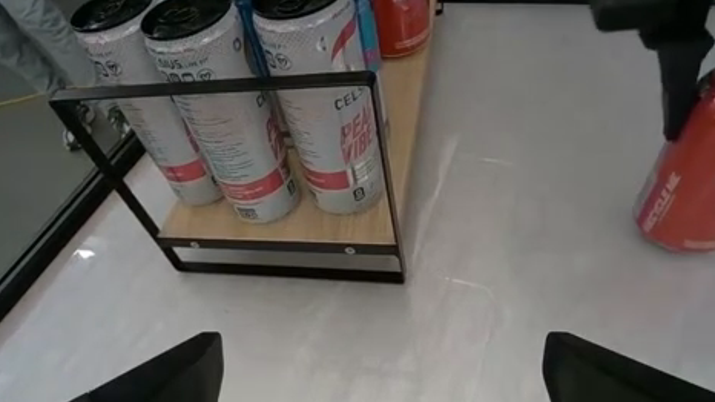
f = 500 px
What's the left-right separation from the fingertips to the red can at <398, 25>? Round it.
From here, 2 inches to the right.
How far should I advance the hand so its fingertips are level with the red can at <398, 25>? Round it.
About 16 inches, forward only.
How big a vertical shift, in the end effector's frame, aims the gripper at the red can at <398, 25>? Round it.
Target offset 4 inches up.
